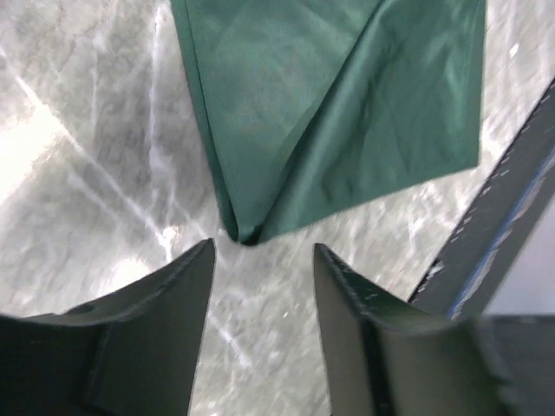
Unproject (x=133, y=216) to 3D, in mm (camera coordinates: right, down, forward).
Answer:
(-83, 4, 197)

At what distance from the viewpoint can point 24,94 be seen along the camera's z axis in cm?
16.2

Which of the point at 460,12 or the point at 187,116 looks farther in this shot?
the point at 460,12

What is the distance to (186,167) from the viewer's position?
205 millimetres

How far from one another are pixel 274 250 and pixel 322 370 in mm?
130

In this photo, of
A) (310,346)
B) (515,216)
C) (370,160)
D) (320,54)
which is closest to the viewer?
(320,54)

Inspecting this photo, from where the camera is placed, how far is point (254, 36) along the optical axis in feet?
0.668

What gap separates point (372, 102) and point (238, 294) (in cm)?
16.7

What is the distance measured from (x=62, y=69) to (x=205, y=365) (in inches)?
8.02

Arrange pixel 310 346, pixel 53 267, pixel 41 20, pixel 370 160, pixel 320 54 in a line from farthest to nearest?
pixel 310 346, pixel 370 160, pixel 320 54, pixel 53 267, pixel 41 20

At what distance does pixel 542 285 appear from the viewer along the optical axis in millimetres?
449

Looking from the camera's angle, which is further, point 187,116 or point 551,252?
point 551,252

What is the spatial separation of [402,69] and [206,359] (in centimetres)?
26.0

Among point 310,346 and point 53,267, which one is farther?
point 310,346

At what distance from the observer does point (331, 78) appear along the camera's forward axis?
0.234 metres

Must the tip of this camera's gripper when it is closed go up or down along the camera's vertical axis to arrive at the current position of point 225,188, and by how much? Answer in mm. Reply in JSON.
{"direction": "up", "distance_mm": 31}

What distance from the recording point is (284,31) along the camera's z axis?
0.212 meters

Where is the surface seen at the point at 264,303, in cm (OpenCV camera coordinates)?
(-0.9, 7.0, 25.3)

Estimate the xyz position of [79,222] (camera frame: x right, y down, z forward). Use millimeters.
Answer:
(-108, 7, 185)

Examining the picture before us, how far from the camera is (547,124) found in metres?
0.371

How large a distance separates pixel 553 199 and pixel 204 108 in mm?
436

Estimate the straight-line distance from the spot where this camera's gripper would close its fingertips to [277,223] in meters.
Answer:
0.058

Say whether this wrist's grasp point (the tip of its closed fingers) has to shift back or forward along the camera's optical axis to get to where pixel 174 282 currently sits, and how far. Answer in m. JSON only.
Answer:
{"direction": "back", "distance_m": 0.053}

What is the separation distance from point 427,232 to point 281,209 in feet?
0.598

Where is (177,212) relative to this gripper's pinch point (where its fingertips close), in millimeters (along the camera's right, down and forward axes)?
(-55, -16, 59)

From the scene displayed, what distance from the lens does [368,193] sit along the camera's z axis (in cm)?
25.3

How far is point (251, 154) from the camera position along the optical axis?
21.7 centimetres
